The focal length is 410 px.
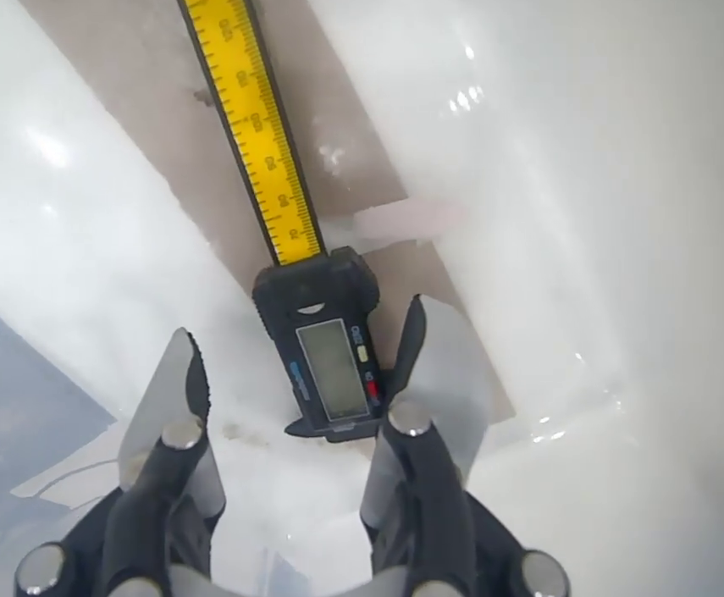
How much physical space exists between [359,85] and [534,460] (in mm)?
161

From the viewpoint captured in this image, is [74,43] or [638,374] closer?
[74,43]

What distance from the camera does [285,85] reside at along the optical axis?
0.106 meters

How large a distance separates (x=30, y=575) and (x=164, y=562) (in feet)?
0.077

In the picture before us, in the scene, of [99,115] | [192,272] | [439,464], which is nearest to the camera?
[439,464]

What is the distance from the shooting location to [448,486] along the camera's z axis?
7.4cm

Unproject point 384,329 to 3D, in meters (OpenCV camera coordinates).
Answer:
(0.008, 0.011, 0.143)

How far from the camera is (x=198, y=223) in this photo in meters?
0.120

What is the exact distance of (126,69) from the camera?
10.0 centimetres

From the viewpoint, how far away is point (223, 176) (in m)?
0.114

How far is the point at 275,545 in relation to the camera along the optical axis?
0.654 feet

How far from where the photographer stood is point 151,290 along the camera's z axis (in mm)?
128

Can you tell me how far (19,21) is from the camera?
9.2cm

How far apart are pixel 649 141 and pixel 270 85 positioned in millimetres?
103

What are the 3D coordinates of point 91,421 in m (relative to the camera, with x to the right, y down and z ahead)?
(-0.113, 0.051, 0.150)

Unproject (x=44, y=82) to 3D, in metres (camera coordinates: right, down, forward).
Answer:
(-0.085, -0.059, 0.099)

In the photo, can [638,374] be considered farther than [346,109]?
Yes

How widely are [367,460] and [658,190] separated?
0.447ft

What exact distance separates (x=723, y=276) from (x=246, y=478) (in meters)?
0.193

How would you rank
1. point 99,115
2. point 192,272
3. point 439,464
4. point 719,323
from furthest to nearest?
1. point 719,323
2. point 192,272
3. point 99,115
4. point 439,464

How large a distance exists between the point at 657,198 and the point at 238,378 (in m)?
0.145

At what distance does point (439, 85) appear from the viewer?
0.112 meters

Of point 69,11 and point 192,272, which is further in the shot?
point 192,272
